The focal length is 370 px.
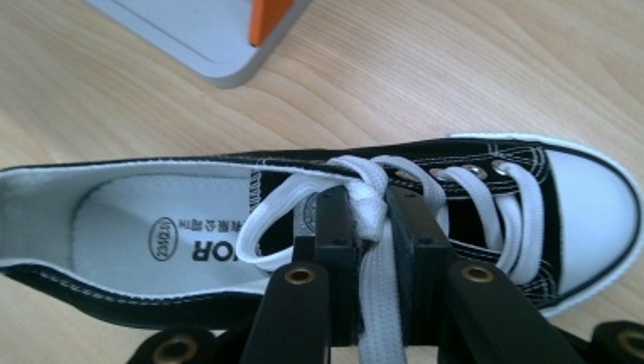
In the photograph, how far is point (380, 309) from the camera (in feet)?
0.26

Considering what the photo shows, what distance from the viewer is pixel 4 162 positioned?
0.24 metres

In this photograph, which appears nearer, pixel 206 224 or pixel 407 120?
pixel 206 224

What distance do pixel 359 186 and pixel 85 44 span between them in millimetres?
235

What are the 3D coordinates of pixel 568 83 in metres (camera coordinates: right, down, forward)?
(0.141, -0.056, 0.203)

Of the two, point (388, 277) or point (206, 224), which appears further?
point (206, 224)

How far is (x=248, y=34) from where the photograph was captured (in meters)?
0.21

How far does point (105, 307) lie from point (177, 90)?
0.15 metres

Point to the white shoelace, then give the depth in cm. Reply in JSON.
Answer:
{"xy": [383, 324], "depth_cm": 7.5}

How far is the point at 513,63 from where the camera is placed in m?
0.21

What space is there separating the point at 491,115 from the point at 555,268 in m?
0.10

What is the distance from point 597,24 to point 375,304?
0.760 ft

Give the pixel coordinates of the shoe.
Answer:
(594, 208)

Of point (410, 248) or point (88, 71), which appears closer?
point (410, 248)

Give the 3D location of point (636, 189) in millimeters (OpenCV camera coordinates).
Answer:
(158, 4, 177)

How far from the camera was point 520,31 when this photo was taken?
214 mm

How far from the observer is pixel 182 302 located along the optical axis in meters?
0.12

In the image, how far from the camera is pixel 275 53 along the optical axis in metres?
0.23

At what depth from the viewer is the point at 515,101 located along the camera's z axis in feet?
0.67
